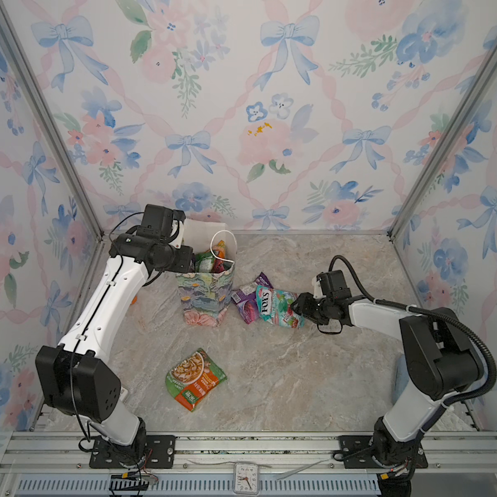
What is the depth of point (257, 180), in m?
1.089
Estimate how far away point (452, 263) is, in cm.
95.9
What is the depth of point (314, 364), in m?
0.900
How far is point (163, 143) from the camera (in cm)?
98.1
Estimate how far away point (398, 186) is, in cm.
110.5
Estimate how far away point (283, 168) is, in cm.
105.6
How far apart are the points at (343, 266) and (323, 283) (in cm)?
36.4
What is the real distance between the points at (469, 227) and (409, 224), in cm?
30.0
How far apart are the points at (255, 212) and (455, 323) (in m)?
0.830
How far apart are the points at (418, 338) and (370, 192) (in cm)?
76.8
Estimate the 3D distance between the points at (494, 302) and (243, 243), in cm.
76.9
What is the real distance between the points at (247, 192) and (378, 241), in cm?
55.4
